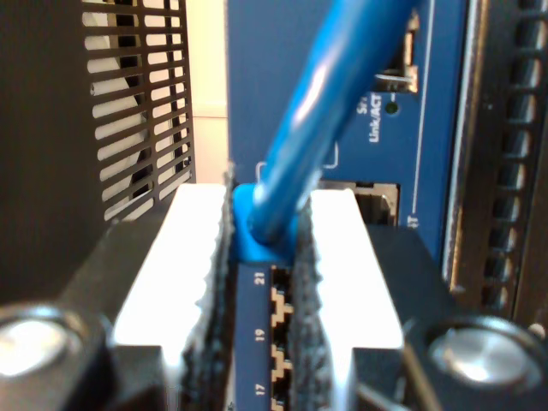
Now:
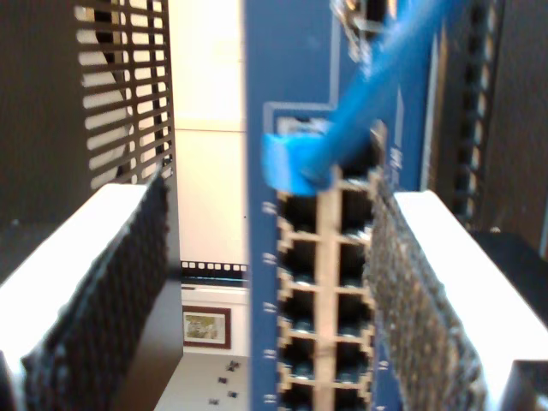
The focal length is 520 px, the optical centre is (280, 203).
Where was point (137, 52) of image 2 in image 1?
[152, 55]
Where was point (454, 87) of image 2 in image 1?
[484, 154]
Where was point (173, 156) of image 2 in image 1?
[193, 158]
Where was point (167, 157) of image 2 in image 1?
[186, 160]
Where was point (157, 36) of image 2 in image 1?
[174, 35]
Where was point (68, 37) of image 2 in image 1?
[76, 44]
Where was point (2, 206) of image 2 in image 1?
[6, 227]
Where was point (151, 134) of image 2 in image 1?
[169, 138]
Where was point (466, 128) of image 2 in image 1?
[499, 203]
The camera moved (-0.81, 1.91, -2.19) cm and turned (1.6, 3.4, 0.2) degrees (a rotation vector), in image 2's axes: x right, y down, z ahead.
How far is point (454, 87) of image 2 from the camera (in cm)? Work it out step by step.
Match in image 1: (484, 154)
Lens distortion: small
Without the rotation = (484, 154) rotated by (-1.6, -3.4, -0.2) degrees = (449, 169)
Disparity in y = 169 - 87 = 82 px
Pixels from centre = 169 - 203 = -34 px
Depth = (focal length · move down - pixels from centre · move ahead) / disparity = (520 · 1.91 - (-34) · (-2.19)) / 82 = (993.2 - 74.46) / 82 = 918.74 / 82 = 11.2 cm
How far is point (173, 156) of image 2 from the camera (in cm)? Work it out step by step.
Match in image 1: (193, 158)
Lens distortion: small
Without the rotation = (193, 158) rotated by (-1.6, -3.4, -0.2) degrees = (161, 173)
Disparity in y = 173 - 156 = 17 px
Pixels from centre = 173 - 203 = -30 px
Depth = (focal length · move down - pixels from centre · move ahead) / disparity = (520 · 1.91 - (-30) · (-2.19)) / 17 = (993.2 - 65.7) / 17 = 927.5 / 17 = 54.6 cm
